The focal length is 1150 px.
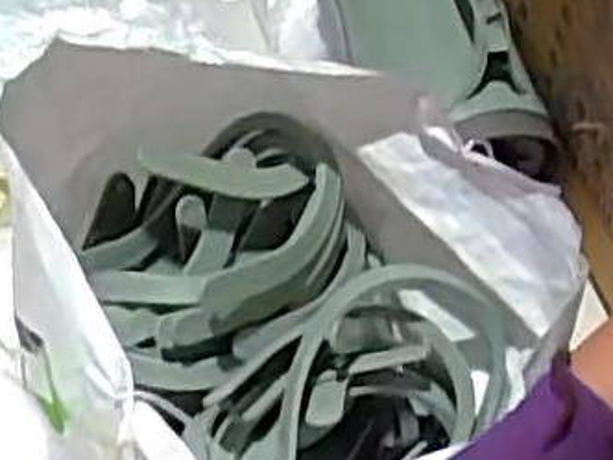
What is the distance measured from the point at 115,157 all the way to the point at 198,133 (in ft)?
0.224

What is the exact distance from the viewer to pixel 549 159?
1.050 m

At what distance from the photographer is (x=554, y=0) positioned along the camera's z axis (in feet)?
3.344

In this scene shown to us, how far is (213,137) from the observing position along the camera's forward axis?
3.030ft

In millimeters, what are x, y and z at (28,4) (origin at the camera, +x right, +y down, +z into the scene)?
(-310, -251, 1288)

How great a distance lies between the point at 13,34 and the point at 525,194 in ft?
2.318

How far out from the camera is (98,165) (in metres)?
0.902

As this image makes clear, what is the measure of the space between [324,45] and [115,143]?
1.427 ft

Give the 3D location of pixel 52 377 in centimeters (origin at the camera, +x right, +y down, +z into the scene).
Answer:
(-18.9, 11.0, 84.6)

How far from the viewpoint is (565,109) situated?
105.4 cm

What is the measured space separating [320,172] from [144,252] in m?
0.172

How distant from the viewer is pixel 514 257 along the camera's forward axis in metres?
0.806

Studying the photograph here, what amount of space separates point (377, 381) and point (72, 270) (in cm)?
26.2

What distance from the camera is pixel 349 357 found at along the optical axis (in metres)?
0.819

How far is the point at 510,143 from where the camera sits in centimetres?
102.6

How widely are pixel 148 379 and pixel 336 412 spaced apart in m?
0.136

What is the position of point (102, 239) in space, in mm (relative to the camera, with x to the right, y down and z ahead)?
(-167, 8, 936)

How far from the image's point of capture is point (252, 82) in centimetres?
83.9
